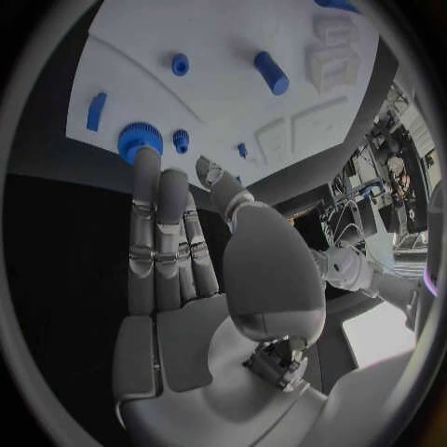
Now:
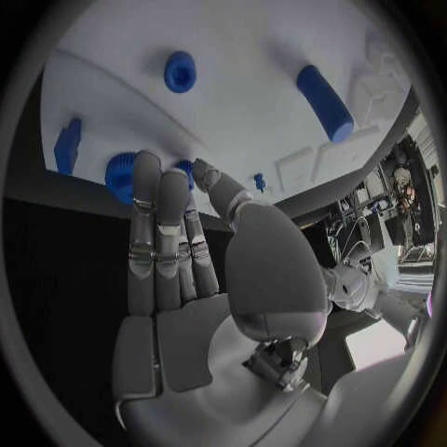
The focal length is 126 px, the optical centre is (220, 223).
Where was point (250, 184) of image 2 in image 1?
[235, 154]
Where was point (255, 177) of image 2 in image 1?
[239, 147]
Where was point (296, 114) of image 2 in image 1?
[263, 88]
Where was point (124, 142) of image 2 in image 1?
[136, 113]
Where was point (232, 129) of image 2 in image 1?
[215, 103]
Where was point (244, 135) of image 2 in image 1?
[225, 107]
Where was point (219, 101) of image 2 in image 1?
[205, 82]
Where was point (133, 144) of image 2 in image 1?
[142, 115]
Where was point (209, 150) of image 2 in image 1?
[200, 120]
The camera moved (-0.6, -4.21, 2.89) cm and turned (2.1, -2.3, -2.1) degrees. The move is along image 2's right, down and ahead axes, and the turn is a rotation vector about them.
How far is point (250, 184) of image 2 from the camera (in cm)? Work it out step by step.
Match in image 1: (235, 154)
Lens distortion: too large to triangulate
Depth: about 18.7 cm
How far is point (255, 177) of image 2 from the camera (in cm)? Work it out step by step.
Match in image 1: (239, 147)
Lens distortion: too large to triangulate
Depth: about 16.5 cm
